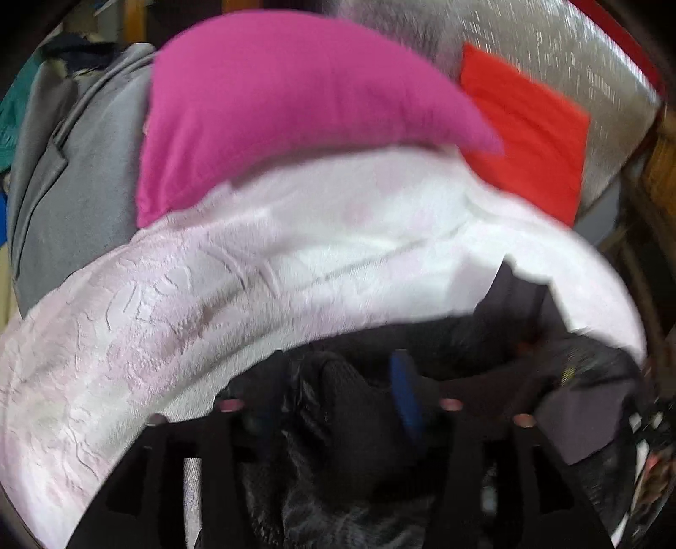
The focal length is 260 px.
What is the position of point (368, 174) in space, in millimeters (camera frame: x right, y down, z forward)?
(33, -124, 260)

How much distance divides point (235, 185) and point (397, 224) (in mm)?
186

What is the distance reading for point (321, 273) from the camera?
0.773 ft

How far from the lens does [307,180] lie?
0.849 feet

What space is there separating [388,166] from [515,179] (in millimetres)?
344

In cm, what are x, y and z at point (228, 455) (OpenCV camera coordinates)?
(-2.9, 4.4, 5.4)

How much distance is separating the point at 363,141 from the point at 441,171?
0.411 feet

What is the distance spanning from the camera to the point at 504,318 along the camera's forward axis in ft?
0.666

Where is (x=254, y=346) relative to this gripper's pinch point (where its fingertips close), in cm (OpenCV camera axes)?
(-6.3, 0.9, 5.7)

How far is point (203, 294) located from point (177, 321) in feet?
0.109

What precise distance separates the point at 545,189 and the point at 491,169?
0.149 m

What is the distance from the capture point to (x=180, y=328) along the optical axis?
182mm

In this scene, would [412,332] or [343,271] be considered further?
[343,271]

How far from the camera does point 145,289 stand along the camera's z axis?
7.75 inches

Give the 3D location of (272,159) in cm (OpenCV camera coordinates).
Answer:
(-7.0, -14.0, 24.9)

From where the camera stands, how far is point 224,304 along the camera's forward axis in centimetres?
20.0

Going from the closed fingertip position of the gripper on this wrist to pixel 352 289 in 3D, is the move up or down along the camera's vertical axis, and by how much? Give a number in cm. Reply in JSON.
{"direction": "up", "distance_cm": 3.5}

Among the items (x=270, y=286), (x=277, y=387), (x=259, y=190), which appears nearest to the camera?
(x=277, y=387)

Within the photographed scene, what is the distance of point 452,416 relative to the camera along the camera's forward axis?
71 mm

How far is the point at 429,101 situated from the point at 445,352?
0.724 feet

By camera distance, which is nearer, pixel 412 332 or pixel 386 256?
pixel 412 332

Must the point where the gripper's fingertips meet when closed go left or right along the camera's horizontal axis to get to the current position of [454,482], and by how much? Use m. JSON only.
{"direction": "right", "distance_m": 0.029}

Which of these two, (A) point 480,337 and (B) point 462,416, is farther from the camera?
(A) point 480,337

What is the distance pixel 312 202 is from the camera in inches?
10.49

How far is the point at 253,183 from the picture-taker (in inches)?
10.09

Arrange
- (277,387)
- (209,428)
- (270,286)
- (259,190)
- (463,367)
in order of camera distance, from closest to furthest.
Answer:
(209,428)
(277,387)
(463,367)
(270,286)
(259,190)

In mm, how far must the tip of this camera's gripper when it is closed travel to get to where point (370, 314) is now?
93
